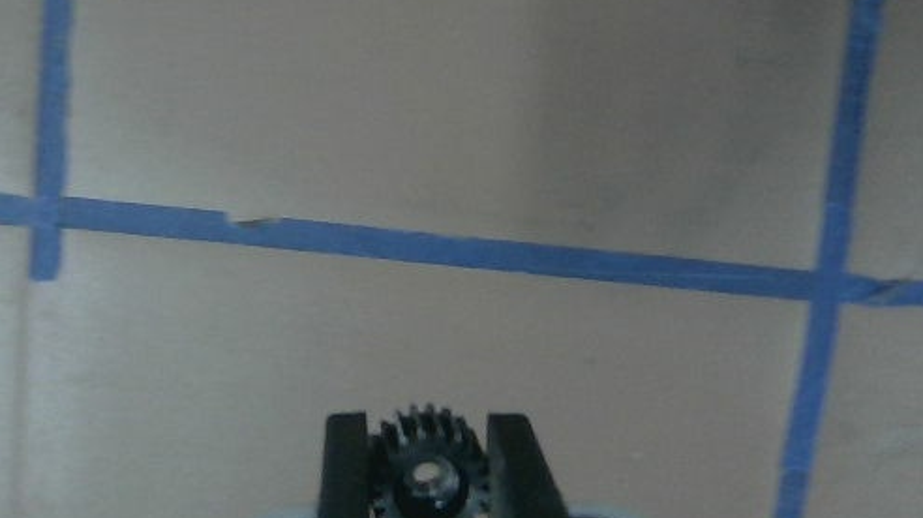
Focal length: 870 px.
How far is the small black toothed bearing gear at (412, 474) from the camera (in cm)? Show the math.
Actual size ≈ 1.8 cm
Edge pixels: (372, 474), (488, 474)
Apparent size = 488 - 372 = 116 px
Depth = focal length * actual size / apparent size = 870 * 1.8 / 116 = 13.5 cm
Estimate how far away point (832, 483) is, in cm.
28.6
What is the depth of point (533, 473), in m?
0.129
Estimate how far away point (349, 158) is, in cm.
27.0
